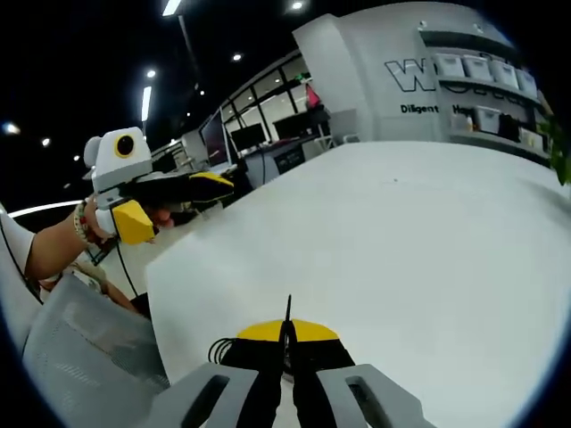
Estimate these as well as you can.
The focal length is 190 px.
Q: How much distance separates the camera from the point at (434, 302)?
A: The point at (434, 302) appears at a camera distance of 14.3cm.
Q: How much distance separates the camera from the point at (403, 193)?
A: The point at (403, 193) appears at a camera distance of 35.0cm.
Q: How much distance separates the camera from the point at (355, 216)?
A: The point at (355, 216) appears at a camera distance of 33.8cm.
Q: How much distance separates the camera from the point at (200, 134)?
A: The point at (200, 134) appears at a camera distance of 450.3cm.
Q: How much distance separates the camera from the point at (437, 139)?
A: The point at (437, 139) appears at a camera distance of 73.8cm.
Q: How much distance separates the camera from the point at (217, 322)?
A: The point at (217, 322) appears at a camera distance of 21.7cm.
